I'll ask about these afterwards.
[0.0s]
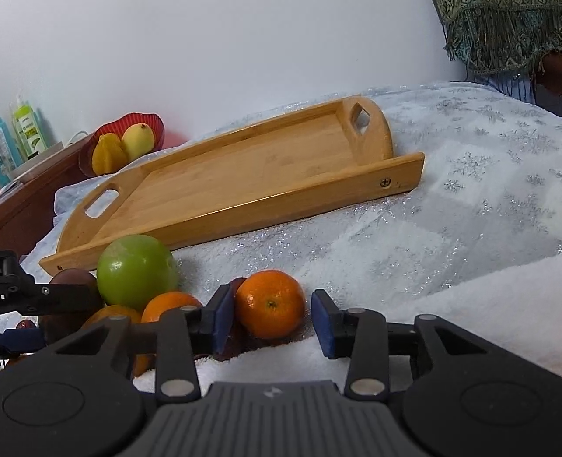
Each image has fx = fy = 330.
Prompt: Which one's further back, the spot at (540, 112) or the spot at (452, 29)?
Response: The spot at (452, 29)

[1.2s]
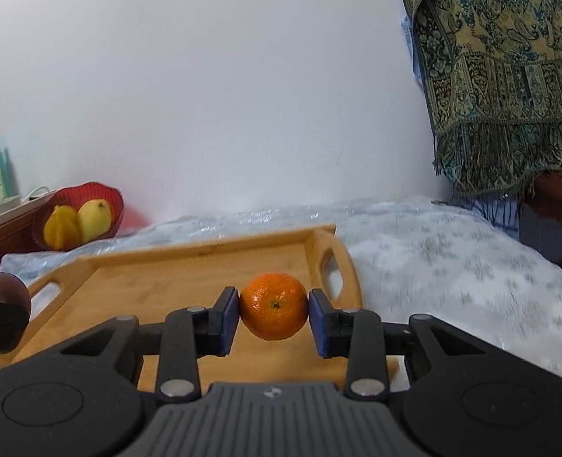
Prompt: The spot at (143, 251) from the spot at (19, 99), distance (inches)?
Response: 27.6 in

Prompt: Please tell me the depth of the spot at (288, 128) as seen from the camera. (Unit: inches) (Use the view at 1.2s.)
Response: 26.6 in

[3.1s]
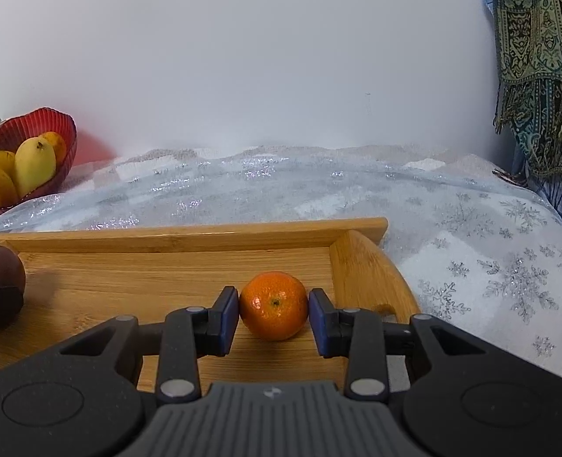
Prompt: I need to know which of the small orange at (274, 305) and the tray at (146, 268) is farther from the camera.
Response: The tray

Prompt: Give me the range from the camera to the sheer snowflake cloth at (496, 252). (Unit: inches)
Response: 9.0 in

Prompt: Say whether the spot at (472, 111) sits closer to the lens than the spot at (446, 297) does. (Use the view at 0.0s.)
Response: No

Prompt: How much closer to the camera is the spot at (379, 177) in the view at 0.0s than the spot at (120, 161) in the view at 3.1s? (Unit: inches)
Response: 11.5 in

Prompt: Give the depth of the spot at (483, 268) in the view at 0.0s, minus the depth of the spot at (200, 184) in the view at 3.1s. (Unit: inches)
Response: -8.4 in

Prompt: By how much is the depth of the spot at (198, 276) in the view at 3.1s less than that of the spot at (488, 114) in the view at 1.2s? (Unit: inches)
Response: 11.2 in

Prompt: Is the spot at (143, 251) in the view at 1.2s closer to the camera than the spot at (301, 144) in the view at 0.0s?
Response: No

